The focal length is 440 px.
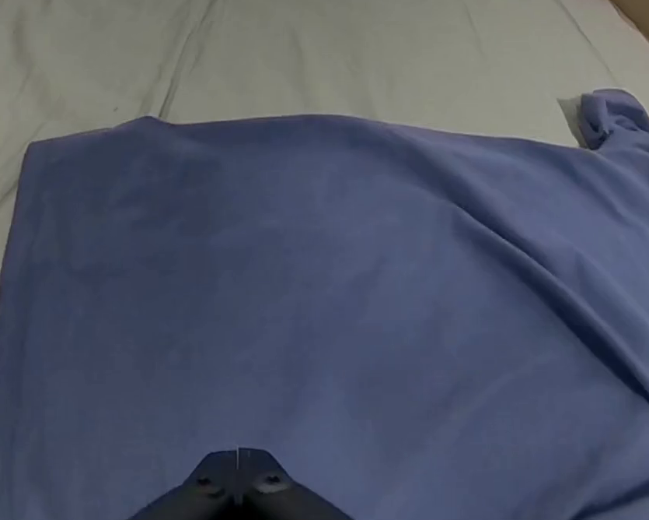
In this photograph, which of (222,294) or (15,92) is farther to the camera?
(15,92)

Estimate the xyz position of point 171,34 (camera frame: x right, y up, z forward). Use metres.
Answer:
(-0.123, 0.195, 0.331)

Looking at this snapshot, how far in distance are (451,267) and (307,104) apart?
15.2 centimetres

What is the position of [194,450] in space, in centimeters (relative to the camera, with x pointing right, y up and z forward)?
(-5.3, -8.1, 17.0)

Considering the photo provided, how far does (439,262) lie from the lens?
254mm

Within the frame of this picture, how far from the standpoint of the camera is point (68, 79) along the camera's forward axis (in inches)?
11.03

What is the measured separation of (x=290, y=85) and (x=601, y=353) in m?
0.280

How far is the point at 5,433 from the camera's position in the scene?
0.151 m

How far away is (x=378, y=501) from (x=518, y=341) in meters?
0.119

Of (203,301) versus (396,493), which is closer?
(396,493)

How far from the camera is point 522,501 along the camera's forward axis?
18.8cm

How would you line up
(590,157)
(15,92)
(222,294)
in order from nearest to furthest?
(222,294) < (15,92) < (590,157)

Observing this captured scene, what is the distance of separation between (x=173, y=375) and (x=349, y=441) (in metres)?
0.085

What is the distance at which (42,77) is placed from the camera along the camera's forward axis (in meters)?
0.277

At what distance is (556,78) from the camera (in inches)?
17.00

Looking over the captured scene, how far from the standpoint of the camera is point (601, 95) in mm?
374

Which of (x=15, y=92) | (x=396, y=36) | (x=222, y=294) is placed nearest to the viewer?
(x=222, y=294)

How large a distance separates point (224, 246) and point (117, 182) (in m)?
0.078

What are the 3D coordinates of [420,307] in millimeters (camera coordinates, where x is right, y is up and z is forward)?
(52, -25, 235)

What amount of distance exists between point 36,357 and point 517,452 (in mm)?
242

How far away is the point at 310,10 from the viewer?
0.392 metres

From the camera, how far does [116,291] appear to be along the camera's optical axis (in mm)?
200
